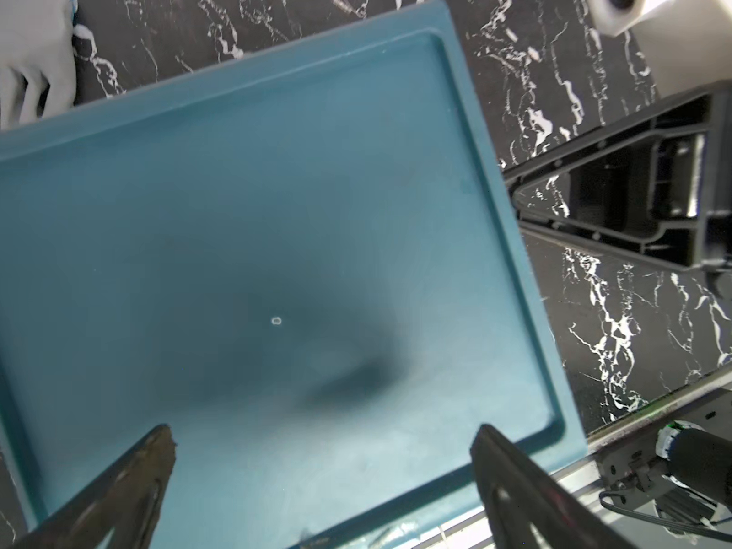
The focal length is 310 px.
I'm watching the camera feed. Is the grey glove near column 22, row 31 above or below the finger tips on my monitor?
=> above
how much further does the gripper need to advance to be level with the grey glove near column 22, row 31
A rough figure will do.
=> 293 millimetres
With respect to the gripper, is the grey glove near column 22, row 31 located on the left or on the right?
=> left
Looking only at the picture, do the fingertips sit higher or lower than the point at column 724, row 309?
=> lower
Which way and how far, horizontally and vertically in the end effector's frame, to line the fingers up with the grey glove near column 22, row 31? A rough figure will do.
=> 288 millimetres left; 145 millimetres up
